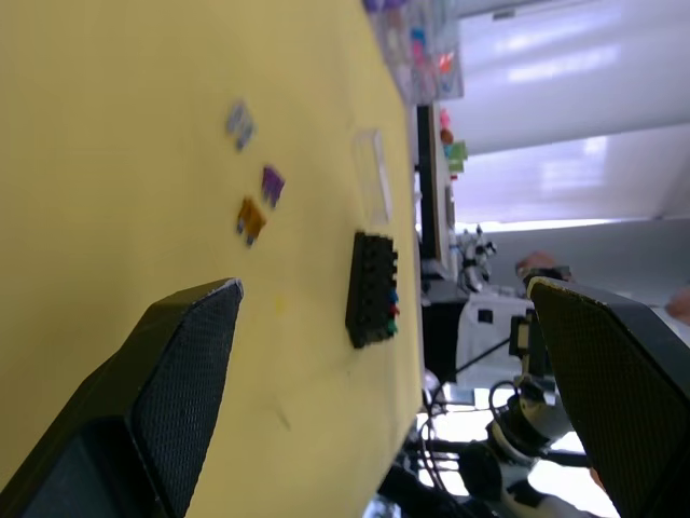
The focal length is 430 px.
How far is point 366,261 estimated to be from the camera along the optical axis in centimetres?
35.7

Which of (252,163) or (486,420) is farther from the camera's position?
(486,420)

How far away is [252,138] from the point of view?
0.20 metres

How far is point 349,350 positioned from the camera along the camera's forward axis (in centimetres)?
33.6

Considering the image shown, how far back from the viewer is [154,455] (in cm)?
6.1

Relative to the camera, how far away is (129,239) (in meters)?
0.12

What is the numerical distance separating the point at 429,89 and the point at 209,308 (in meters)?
0.80

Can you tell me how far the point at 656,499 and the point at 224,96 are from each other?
17.9cm

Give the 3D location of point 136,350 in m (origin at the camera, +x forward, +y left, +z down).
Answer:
(0.065, 0.032, 0.015)

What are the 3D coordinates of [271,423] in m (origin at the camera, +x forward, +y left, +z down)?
(0.196, 0.034, 0.080)

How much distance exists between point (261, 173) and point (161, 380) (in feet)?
0.50

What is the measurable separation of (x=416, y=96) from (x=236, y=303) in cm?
80.5

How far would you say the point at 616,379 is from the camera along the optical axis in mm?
69

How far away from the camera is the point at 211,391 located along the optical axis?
0.269 ft

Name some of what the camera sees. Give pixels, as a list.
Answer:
- thin clear plastic cover [373,172]

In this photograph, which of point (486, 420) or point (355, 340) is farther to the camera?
point (486, 420)

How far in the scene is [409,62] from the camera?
2.249 feet

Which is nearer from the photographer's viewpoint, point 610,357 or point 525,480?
point 610,357
